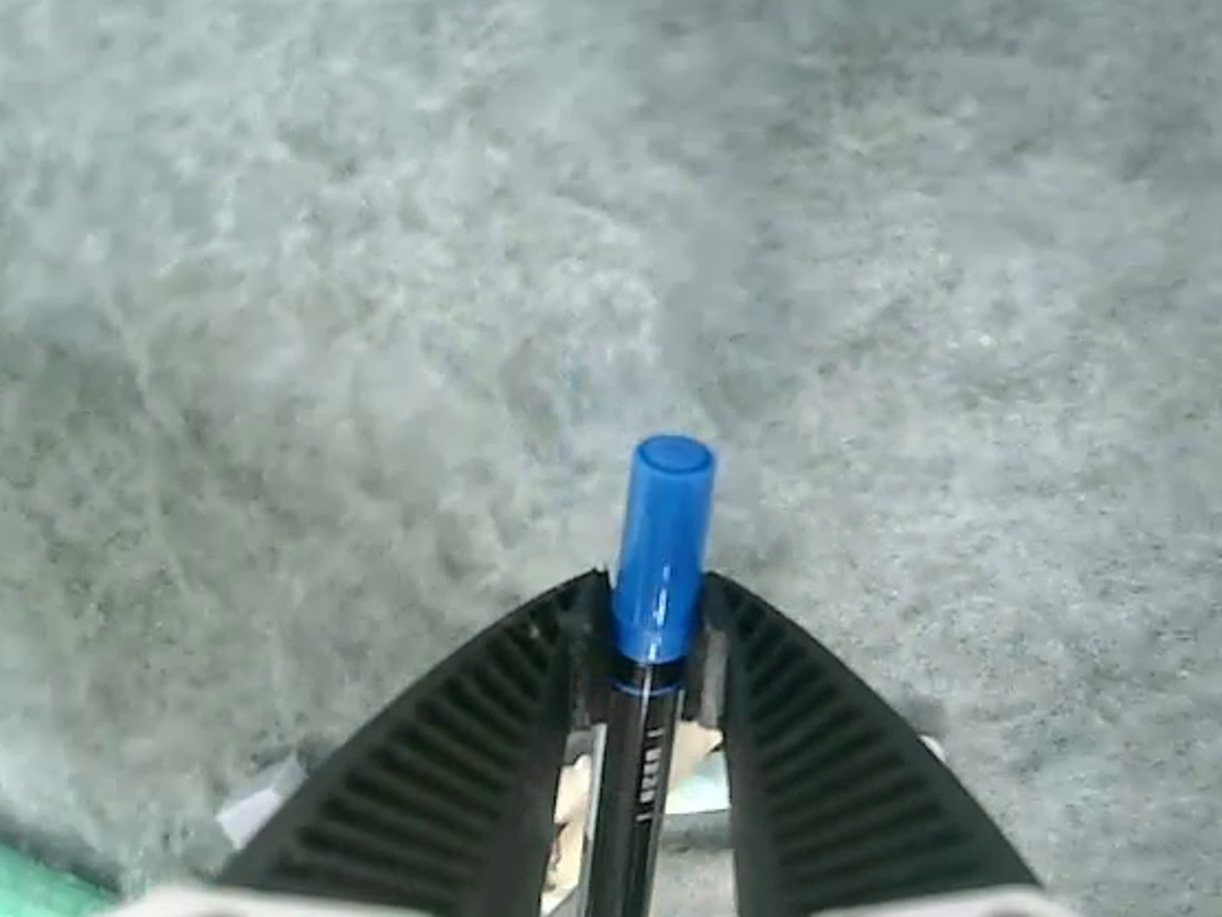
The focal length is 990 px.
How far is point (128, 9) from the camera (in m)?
0.186
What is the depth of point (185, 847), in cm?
24.4
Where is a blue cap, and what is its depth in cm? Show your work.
Position in the image: (664, 517)
Opposite edges: (647, 665), (678, 437)
Span in the image = sqrt((678 - 647)^2 + (665 - 437)^2) = 230 px
Physical span ≈ 2.9 cm
Depth = focal length * physical span / span in the image = 990 * 2.9 / 230 = 12.5 cm
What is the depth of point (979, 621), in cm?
20.7
